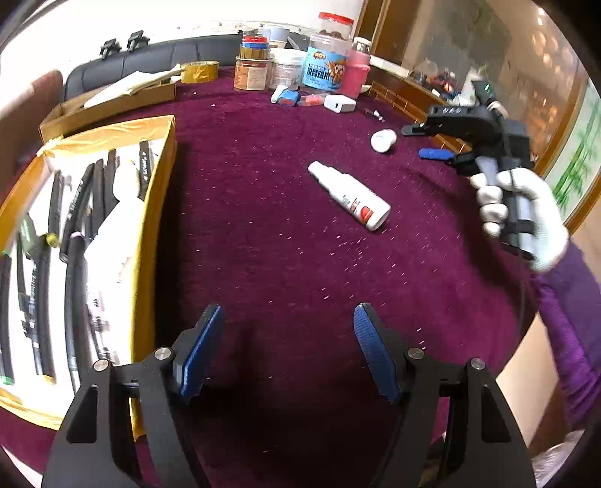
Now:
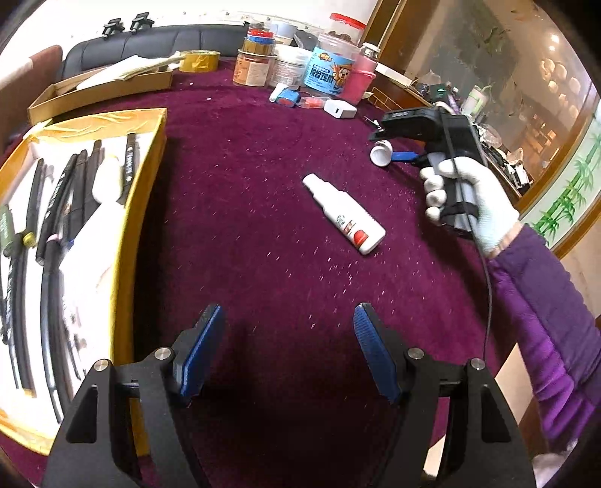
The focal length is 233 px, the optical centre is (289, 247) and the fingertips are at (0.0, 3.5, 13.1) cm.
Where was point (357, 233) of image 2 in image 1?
[363, 210]
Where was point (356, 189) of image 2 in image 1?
[361, 174]
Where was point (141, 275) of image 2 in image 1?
[160, 264]
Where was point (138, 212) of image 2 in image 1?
[155, 208]
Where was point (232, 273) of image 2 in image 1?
[246, 254]
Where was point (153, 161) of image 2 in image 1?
[166, 163]
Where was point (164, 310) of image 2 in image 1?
[183, 294]
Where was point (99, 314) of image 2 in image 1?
[122, 300]
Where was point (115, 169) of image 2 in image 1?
[132, 171]
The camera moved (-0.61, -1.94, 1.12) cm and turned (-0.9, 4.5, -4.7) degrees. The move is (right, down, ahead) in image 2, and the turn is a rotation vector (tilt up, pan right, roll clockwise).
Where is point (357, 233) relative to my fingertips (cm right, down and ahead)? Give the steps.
Match in image 1: (363, 210)
Lens distortion: small
Corrected for the turn = (363, 210) rotated by (0.9, -4.5, 4.7) degrees = (346, 212)
Disparity in y = 212 - 233 = -21 px
Pixels from centre = 212 - 247 = -35 px
Depth = (focal length * move down - pixels from centre * move ahead) / disparity = (233 * (-1.94) - (-35) * 1.12) / (-21) = (-452.02 - (-39.2)) / (-21) = -412.82 / (-21) = 19.7 cm
Right of the camera ≈ 6.0 cm
Down from the camera ≈ -1.2 cm
From the fingertips = (right, down, depth) - fingertips = (6.0, -1.2, 19.7) - (0.0, 3.5, 13.1) = (6.0, -4.7, 6.6) cm
If I closed now, would that point be between the fingertips? no
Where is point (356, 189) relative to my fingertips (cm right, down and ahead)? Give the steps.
Match in image 1: (361, 174)
Lens distortion: too large to triangulate
Depth by eye ≈ 27.6 cm
Right of the camera ≈ 8.4 cm
Down from the camera ≈ -7.2 cm
From the fingertips = (right, down, depth) - fingertips = (8.4, -7.2, 27.6) - (0.0, 3.5, 13.1) = (8.4, -10.7, 14.5) cm
If I closed now, would that point be between the fingertips? no
